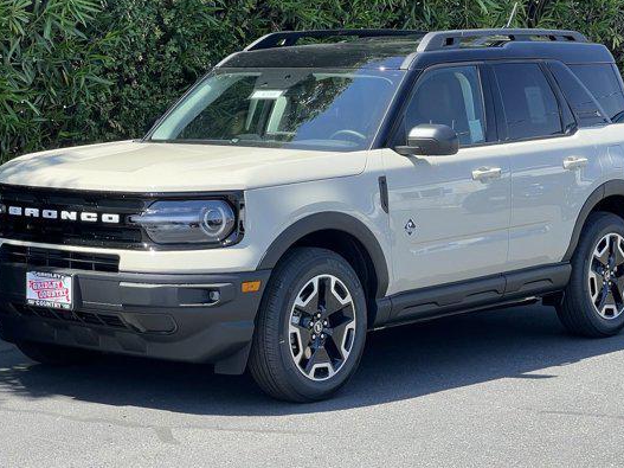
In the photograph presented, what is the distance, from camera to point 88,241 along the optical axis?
697 cm

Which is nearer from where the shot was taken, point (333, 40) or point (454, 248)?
point (454, 248)

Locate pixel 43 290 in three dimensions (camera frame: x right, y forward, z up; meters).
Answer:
(-1.34, 7.05, -0.28)

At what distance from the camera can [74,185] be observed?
23.0 ft

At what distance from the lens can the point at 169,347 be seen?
22.4 feet

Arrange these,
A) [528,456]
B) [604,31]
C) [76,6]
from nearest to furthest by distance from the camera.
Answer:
1. [528,456]
2. [76,6]
3. [604,31]

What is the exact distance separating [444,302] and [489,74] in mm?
1450

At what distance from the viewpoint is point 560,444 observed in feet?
21.1

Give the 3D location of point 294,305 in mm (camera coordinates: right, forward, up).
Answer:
(-88, 7031, -354)

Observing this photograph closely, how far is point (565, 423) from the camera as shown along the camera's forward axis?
6.81 m

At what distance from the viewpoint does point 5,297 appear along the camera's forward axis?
7273mm

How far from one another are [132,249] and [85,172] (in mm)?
528

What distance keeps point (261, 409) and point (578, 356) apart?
2358 millimetres

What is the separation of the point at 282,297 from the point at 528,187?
2.07m

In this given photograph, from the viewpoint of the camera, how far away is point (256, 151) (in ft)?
24.6

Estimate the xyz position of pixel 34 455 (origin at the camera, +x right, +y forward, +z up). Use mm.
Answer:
(-1213, 6195, -970)

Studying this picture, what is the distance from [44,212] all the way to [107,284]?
66 centimetres

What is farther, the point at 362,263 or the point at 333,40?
the point at 333,40

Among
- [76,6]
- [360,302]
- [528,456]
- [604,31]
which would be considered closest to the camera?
[528,456]

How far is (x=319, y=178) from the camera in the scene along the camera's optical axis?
7135 mm

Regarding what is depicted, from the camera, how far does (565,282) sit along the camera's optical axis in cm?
873

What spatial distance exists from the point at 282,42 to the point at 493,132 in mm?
1662
